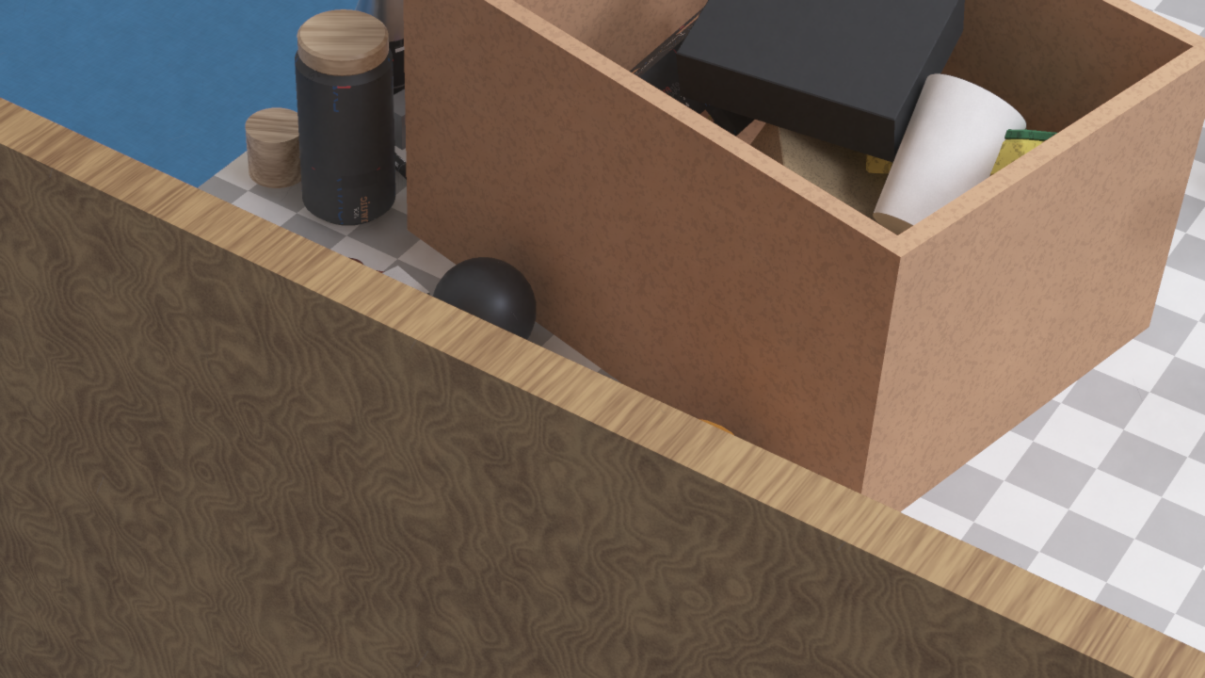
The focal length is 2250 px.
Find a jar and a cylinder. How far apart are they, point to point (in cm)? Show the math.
Jar: at (345, 117), depth ≈ 146.6 cm
Cylinder: at (273, 148), depth ≈ 153.8 cm
Offset in the image plane ≈ 5.9 cm
Depth offset = 153.8 − 146.6 = 7.2 cm
Total distance = √(offset in the image plane² + depth offset²) = √(5.9² + 7.2²) = 9.3 cm
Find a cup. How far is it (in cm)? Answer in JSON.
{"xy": [943, 150], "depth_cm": 134.7}
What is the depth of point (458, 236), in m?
1.488
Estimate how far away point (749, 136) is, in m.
1.626
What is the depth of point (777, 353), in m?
1.294
